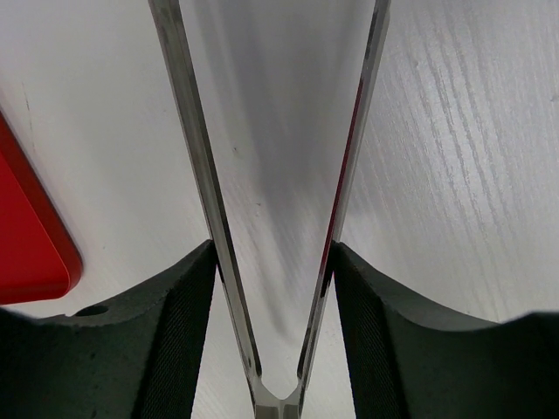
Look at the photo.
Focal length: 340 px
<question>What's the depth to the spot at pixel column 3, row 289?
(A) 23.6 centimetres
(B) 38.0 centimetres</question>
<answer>(A)</answer>
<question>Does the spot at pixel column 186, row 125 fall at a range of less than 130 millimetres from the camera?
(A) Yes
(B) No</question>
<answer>(B)</answer>
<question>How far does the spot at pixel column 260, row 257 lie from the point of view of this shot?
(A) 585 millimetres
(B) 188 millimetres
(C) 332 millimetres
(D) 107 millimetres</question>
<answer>(B)</answer>
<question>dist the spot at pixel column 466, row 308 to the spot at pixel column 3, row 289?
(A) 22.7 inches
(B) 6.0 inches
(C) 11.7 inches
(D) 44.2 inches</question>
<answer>(C)</answer>
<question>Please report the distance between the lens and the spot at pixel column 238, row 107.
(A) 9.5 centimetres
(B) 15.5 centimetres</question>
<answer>(B)</answer>
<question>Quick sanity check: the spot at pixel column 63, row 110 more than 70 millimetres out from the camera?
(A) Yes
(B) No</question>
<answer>(A)</answer>
